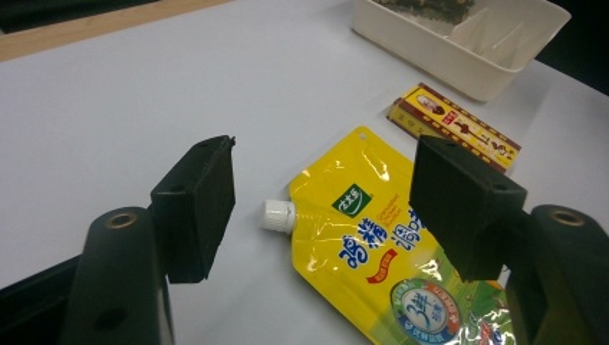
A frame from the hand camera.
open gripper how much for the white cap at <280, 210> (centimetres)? Just about 2.1cm.
